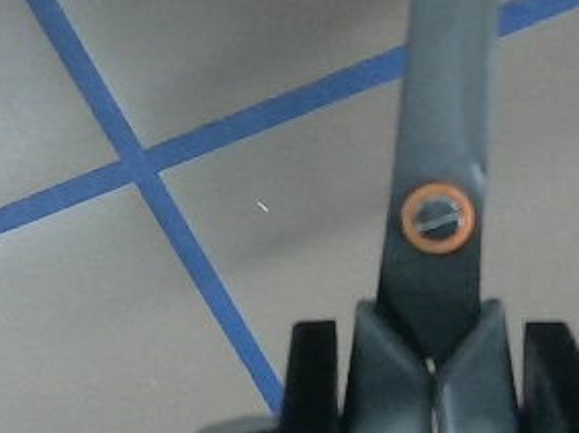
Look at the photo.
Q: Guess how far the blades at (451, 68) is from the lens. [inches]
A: 5.5 inches
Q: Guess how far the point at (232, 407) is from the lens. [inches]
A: 15.6 inches
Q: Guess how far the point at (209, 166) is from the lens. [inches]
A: 13.7 inches
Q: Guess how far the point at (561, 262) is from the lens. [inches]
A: 13.5 inches
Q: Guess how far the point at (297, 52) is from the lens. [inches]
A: 12.7 inches
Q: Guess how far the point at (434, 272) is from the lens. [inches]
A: 5.7 inches
